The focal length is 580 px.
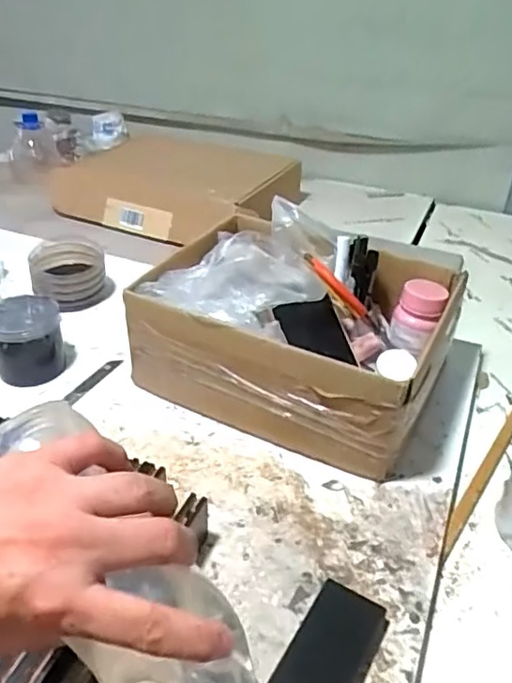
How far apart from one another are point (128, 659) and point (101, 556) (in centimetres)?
6.0

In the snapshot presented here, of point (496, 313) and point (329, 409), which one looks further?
point (496, 313)

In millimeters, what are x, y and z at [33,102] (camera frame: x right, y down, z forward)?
(-670, -718, 1744)

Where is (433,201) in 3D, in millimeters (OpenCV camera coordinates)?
(376, -297, 1233)

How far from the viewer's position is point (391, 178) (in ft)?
4.082

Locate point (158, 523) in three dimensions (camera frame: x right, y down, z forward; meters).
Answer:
(-0.043, 0.081, 0.260)

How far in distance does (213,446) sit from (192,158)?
2.467ft

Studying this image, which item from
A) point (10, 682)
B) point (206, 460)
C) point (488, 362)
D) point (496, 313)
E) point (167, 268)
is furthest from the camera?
point (496, 313)

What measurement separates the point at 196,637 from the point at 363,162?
1146 mm

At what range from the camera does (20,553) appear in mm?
232

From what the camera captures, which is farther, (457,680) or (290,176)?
(290,176)

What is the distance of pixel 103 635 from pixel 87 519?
0.045 meters

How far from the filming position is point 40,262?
89.4 centimetres

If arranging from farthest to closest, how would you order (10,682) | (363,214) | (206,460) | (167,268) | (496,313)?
(363,214), (496,313), (167,268), (206,460), (10,682)

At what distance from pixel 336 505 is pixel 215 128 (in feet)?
3.312

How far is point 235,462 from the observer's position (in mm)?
595

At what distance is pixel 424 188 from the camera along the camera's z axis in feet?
4.045

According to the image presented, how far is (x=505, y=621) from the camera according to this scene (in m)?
0.480

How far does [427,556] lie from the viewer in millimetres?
508

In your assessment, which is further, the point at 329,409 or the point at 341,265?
the point at 341,265

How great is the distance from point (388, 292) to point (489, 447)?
246 mm

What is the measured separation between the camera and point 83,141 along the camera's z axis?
4.766 feet

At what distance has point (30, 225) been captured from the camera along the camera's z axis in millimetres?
1215
